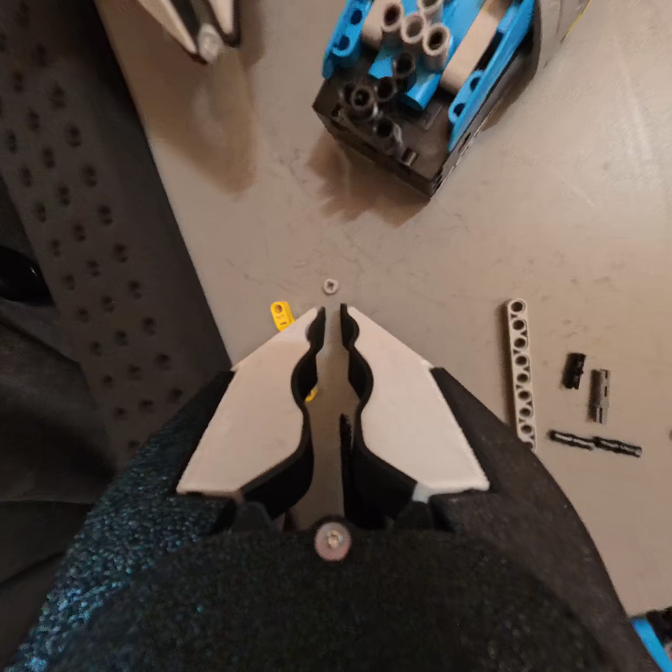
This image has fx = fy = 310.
Check: pixel (x=639, y=450) nearer than 60 mm to camera?
nope
the depth at pixel (x=471, y=40)?
roughly 98 mm
Depth of pixel (x=247, y=27) from the viewer?
roughly 158 mm
Estimate depth: the long grey beam at (x=521, y=371).
roughly 140 mm
does pixel (x=636, y=38) exceed 80 mm in distance from the camera
yep
depth of pixel (x=575, y=346)
roughly 138 mm
